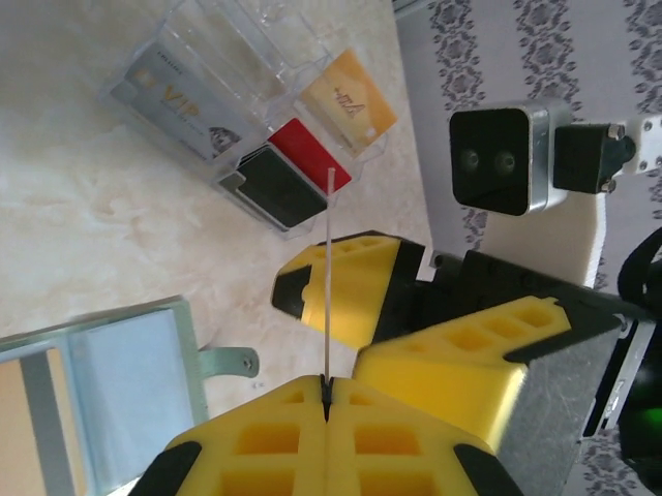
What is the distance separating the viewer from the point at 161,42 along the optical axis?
24.8 centimetres

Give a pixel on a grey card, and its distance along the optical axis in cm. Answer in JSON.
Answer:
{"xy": [177, 98], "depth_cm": 27.7}

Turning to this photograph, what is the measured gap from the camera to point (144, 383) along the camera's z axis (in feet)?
0.860

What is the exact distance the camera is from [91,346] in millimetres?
240

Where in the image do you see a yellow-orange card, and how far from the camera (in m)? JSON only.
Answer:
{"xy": [347, 98], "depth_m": 0.342}

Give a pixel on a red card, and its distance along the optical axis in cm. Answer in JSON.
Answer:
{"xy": [311, 154], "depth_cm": 34.2}

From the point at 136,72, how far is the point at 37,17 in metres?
0.060

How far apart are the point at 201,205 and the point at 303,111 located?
0.368 feet

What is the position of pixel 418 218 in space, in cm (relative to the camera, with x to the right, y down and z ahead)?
(15.3, -5.4, 66.2)

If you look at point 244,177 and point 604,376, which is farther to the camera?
point 244,177

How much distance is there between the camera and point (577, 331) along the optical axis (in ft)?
0.344

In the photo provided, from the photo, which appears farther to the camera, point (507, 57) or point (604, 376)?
point (507, 57)

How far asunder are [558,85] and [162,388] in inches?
26.32

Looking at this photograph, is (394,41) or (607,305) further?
(394,41)

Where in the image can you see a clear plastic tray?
(222,57)

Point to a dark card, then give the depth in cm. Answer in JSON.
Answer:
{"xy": [274, 186], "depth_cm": 34.2}

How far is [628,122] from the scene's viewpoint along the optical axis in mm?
142

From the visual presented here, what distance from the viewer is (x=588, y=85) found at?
0.588 metres

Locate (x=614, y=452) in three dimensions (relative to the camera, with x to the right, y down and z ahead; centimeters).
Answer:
(44.7, 30.9, 61.9)

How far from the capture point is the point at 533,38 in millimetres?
622

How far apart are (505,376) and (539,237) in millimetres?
92

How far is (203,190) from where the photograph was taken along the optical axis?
32.7 cm
